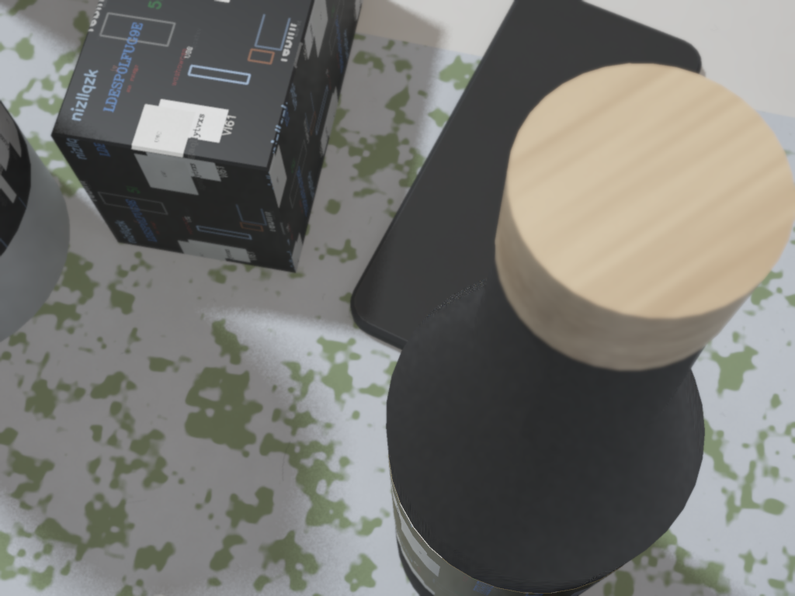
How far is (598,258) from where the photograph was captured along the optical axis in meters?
0.105

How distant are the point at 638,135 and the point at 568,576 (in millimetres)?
98

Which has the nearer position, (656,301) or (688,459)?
(656,301)

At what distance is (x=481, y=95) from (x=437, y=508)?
0.725 ft

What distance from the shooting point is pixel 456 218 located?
1.162ft

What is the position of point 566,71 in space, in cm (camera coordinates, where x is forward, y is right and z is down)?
(37.5, 6.1, -8.2)

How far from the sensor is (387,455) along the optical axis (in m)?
0.332

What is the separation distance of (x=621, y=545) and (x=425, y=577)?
0.302 ft

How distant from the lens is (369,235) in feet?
1.185

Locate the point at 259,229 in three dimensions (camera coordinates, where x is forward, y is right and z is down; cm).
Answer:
(32.6, -4.4, -2.2)

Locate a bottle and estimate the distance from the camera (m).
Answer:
(584,337), 0.112 m

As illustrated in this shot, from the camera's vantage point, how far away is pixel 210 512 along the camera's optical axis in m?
0.326

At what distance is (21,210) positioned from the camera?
0.319 metres

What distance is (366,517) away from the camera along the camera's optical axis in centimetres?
32.5

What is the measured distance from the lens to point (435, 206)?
14.01 inches

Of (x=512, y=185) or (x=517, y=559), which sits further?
(x=517, y=559)

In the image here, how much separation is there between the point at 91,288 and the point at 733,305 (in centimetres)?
28.6

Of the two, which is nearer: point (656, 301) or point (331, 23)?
point (656, 301)
